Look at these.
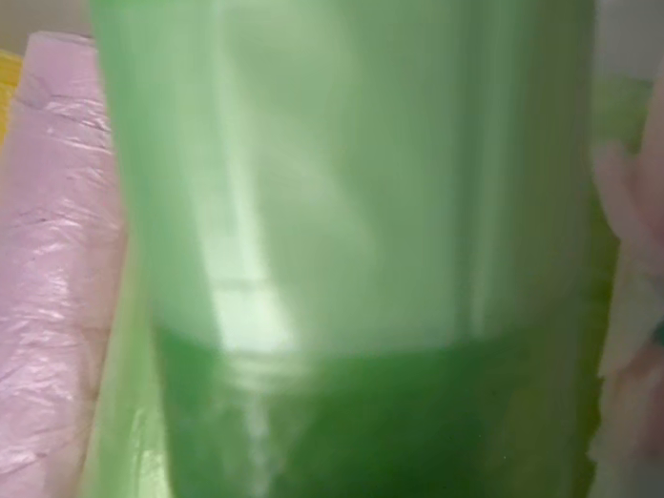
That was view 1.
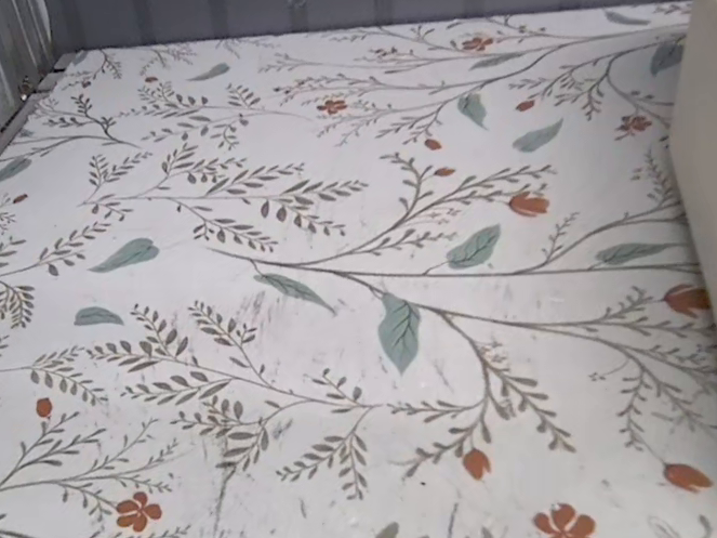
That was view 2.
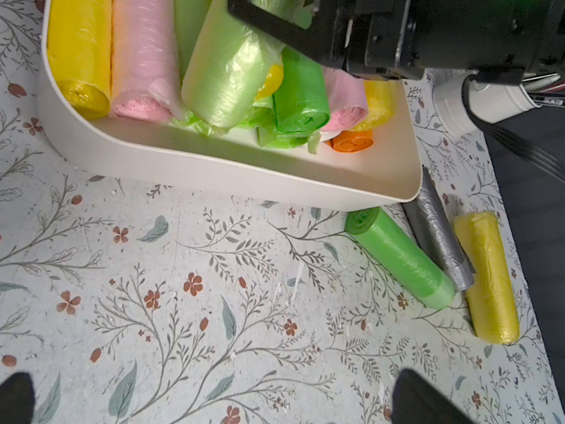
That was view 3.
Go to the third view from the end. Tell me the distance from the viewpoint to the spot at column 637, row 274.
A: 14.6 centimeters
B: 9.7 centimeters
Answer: B: 9.7 centimeters
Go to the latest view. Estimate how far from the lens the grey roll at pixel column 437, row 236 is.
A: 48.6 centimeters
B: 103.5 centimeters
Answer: A: 48.6 centimeters
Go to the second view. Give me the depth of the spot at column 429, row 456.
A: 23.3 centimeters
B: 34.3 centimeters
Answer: A: 23.3 centimeters
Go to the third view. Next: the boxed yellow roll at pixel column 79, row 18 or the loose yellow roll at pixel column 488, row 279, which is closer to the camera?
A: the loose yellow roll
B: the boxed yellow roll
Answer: B: the boxed yellow roll
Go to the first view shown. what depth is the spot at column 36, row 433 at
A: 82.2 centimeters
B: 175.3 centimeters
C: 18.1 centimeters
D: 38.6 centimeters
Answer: C: 18.1 centimeters
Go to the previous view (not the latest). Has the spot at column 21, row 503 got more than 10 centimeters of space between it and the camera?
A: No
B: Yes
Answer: B: Yes
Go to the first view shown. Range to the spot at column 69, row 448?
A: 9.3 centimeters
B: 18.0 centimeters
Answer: B: 18.0 centimeters
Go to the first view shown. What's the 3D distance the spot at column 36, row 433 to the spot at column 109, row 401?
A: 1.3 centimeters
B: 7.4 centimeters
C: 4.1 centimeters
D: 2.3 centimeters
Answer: D: 2.3 centimeters
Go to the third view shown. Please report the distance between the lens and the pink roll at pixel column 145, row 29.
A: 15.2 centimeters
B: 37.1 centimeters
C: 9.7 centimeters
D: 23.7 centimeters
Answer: D: 23.7 centimeters
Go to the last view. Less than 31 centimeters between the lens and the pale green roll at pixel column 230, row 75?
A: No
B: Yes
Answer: B: Yes
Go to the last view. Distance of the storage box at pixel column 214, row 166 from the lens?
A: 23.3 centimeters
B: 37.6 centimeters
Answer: A: 23.3 centimeters
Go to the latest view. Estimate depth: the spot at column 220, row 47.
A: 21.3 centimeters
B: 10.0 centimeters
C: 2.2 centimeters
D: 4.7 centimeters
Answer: A: 21.3 centimeters
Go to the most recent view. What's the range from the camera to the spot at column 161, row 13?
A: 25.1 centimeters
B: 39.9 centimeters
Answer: A: 25.1 centimeters
